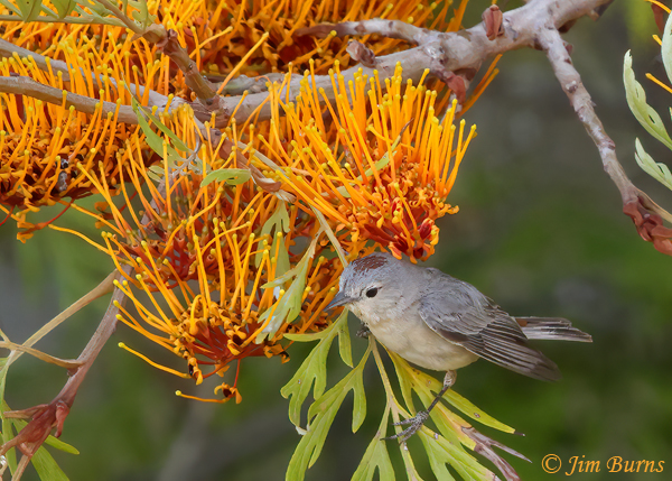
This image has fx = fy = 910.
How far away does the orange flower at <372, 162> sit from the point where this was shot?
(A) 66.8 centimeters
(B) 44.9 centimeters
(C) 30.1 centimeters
C
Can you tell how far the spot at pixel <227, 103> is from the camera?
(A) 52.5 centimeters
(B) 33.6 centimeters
B
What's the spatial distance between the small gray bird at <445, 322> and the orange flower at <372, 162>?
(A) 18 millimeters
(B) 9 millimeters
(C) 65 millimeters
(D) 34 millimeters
C
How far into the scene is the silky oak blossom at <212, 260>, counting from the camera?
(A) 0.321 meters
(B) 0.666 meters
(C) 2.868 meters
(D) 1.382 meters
A
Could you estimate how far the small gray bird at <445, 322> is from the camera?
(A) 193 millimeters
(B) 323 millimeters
B
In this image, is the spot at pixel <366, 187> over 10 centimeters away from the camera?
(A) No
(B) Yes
B
